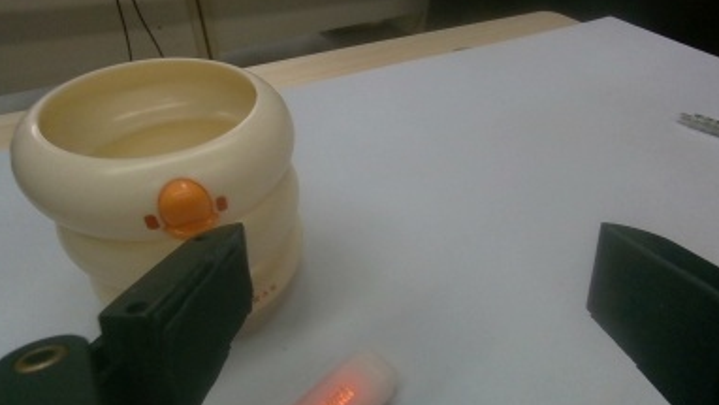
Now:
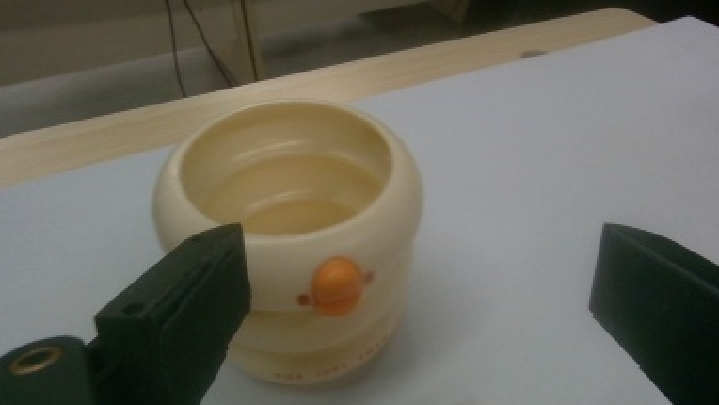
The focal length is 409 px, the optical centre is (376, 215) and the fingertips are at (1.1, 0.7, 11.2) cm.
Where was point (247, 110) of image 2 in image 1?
[122, 67]
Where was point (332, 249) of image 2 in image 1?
[178, 171]
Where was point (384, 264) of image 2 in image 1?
[241, 192]
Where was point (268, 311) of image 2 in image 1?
[122, 238]
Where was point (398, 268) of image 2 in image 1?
[264, 202]
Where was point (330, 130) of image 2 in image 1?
[212, 88]
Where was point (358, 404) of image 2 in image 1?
[249, 354]
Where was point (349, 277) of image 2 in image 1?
[195, 198]
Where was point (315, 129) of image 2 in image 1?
[198, 88]
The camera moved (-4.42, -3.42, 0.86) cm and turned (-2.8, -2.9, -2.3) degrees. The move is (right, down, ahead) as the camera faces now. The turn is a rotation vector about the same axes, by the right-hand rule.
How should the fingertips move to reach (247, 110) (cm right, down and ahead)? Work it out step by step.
In image 1: (122, 67)
Lens distortion: small
With the camera's turn undone = (122, 67) rotated by (2.8, 2.9, 2.3) degrees = (152, 39)
Disparity in x = 152 − 247 = -95 px
Pixels from centre = 152 − 376 = -224 px
Depth = (focal length × move right − pixels from centre × move ahead) ÷ disparity = (409 × (-4.42) − (-224) × 0.86) ÷ (-95) = (-1807.78 − (-192.64)) ÷ (-95) = -1615.14 ÷ (-95) = 17.0 cm
Right of the camera = (x − centre x) × depth ÷ focal length = (247 − 376) × 17.0 ÷ 409 = -5.4 cm
Down from the camera = (y − centre y) × depth ÷ focal length = (110 − 215) × 17.0 ÷ 409 = -4.4 cm
Offset = (right, down, depth) − fingertips = (-5.4, -4.4, 17.0) − (1.1, 0.7, 11.2) = (-6.5, -5.1, 5.8) cm
Between the fingers? no
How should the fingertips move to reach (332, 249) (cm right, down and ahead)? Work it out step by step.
In image 1: (178, 171)
Lens distortion: small
With the camera's turn undone = (178, 171) rotated by (2.8, 2.9, 2.3) degrees = (204, 144)
Disparity in x = 204 − 332 = -128 px
Pixels from centre = 204 − 376 = -172 px
Depth = (focal length × move right − pixels from centre × move ahead) ÷ disparity = (409 × (-4.42) − (-172) × 0.86) ÷ (-128) = (-1807.78 − (-147.92)) ÷ (-128) = -1659.86 ÷ (-128) = 13.0 cm
Right of the camera = (x − centre x) × depth ÷ focal length = (332 − 376) × 13.0 ÷ 409 = -1.4 cm
Down from the camera = (y − centre y) × depth ÷ focal length = (249 − 215) × 13.0 ÷ 409 = 1.1 cm
Offset = (right, down, depth) − fingertips = (-1.4, 1.1, 13.0) − (1.1, 0.7, 11.2) = (-2.5, 0.4, 1.8) cm
Between the fingers? no
